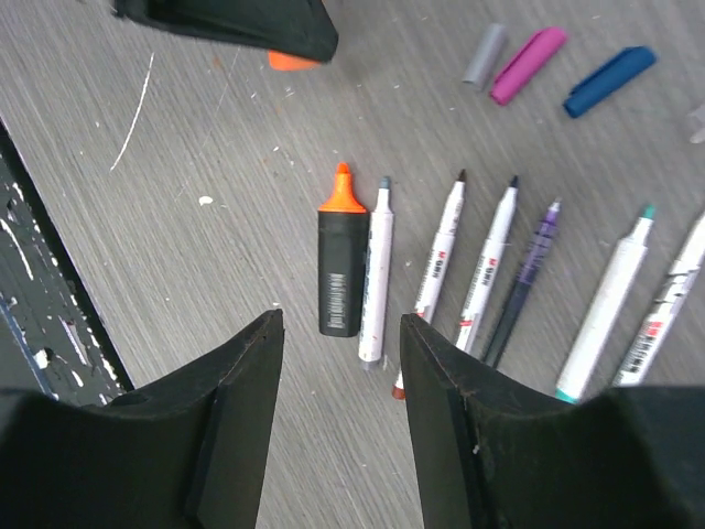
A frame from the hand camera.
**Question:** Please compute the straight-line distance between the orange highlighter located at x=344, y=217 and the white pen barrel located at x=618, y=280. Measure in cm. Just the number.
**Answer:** 14.5

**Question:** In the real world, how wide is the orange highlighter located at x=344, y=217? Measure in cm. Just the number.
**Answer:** 2.7

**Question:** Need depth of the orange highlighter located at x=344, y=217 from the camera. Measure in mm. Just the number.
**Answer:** 239

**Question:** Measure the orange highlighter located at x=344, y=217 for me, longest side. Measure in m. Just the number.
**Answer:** 0.099

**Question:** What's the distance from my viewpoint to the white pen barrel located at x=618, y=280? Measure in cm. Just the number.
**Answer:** 21.9

